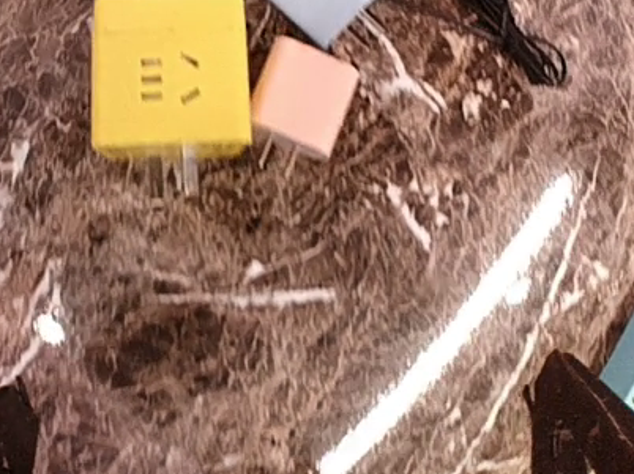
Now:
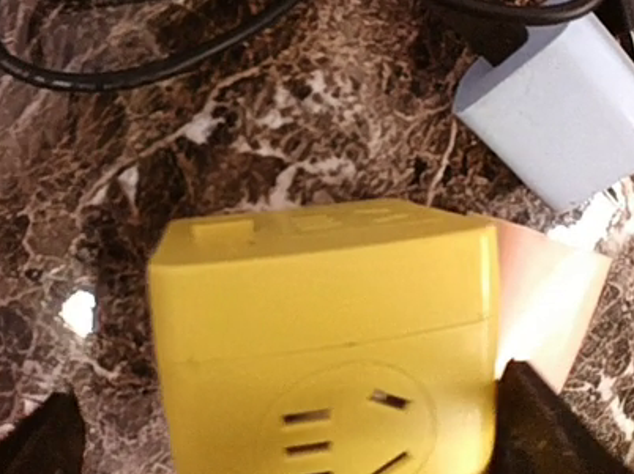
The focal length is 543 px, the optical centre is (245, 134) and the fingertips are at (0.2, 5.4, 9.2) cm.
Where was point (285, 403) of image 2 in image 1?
[142, 53]
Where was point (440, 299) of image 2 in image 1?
[212, 17]
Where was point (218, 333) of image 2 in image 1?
[119, 19]
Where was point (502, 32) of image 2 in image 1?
out of view
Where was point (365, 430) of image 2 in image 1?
[177, 73]
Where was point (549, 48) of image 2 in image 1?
out of view
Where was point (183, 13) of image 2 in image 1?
out of view
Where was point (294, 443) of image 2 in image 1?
[144, 74]
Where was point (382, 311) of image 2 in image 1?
[185, 17]
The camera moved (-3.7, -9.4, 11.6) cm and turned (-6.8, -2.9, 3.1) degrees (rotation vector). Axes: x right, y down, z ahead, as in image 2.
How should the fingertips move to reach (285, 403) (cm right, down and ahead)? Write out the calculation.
Same point in image 1: (142, 53)
Lens distortion: significant, but it mostly cancels in the depth
Corrected for the turn = (142, 53) rotated by (6.8, 2.9, -3.1) degrees = (162, -8)
Parallax in y = -8 - 403 = -411 px
Pixels from centre = -8 - 134 = -142 px
Depth = (focal length × move down - pixels from centre × move ahead) / parallax = (543 × (-9.4) - (-142) × 11.6) / (-411) = (-5104.2 - (-1647.2)) / (-411) = -3457 / (-411) = 8.4 cm
Right of the camera ≈ 0.7 cm
Down from the camera ≈ 4.5 cm
From the fingertips = (right, down, depth) - fingertips = (0.7, 4.5, 8.4) - (0.2, 5.4, 9.2) = (0.5, -0.9, -0.8) cm
Would the fingertips close on that exact spot? maybe
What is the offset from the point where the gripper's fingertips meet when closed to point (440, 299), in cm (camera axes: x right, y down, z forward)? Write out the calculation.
Same point in image 1: (212, 17)
Lens distortion: significant, but it mostly cancels in the depth
Corrected for the turn = (212, 17) rotated by (6.8, 2.9, -3.1) degrees = (231, -51)
Parallax in y = -51 - 299 = -350 px
Pixels from centre = -51 - 134 = -185 px
Depth = (focal length × move down - pixels from centre × move ahead) / parallax = (543 × (-9.4) - (-185) × 11.6) / (-350) = (-5104.2 - (-2146)) / (-350) = -2958.2 / (-350) = 8.5 cm
Right of the camera ≈ 3.3 cm
Down from the camera ≈ 2.8 cm
From the fingertips = (right, down, depth) - fingertips = (3.3, 2.8, 8.5) - (0.2, 5.4, 9.2) = (3.1, -2.6, -0.7) cm
Would the fingertips close on that exact spot? no
